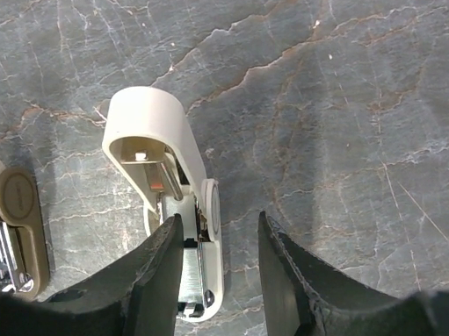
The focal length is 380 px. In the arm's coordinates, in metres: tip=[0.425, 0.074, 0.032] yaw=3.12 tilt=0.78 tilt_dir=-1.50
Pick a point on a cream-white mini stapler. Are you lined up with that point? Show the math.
Cream-white mini stapler: at (149, 145)
Where the gripper would land if it went straight down: (222, 218)
Gap right in the image ≈ -0.019 m
Gap up in the image ≈ 0.031 m
Image right, in the arm's axes = (cos(yaw), sin(yaw)) = (cos(3.12), sin(3.12)) = (-1.000, 0.022)
Image up, in the arm's axes = (-sin(yaw), cos(yaw)) = (-0.022, -1.000)
Move = gap right * image right + gap up * image up = -0.019 * (-1.000, 0.022) + 0.031 * (-0.022, -1.000) = (0.018, -0.031) m
Goal = tip + move = (0.425, 0.074) + (0.018, -0.031) = (0.443, 0.043) m
Distance to move = sqrt(0.018^2 + (-0.031)^2) = 0.036 m
Lined up (within 0.02 m)? 0.036 >= 0.02, so no
